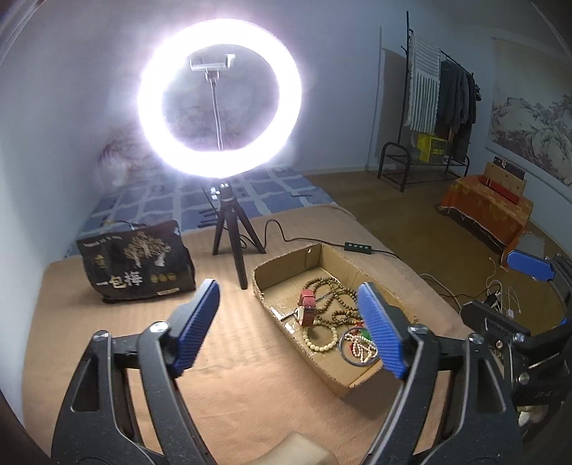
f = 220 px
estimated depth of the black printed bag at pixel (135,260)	34.3 cm
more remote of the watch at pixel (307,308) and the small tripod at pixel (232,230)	The small tripod
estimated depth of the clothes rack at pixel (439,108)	157.6 cm
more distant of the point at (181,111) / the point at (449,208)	The point at (449,208)
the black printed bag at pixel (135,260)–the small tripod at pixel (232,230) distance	20.3 cm
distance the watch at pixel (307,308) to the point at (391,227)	113.9 cm
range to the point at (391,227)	126.5 cm
